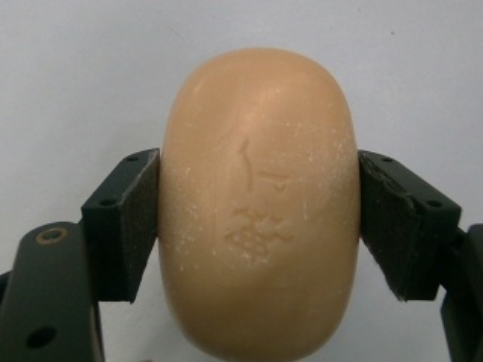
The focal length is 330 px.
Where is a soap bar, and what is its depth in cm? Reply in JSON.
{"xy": [258, 213], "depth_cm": 7.8}
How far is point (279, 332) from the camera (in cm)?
8.1
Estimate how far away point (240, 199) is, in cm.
7.8
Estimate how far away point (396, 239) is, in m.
0.079
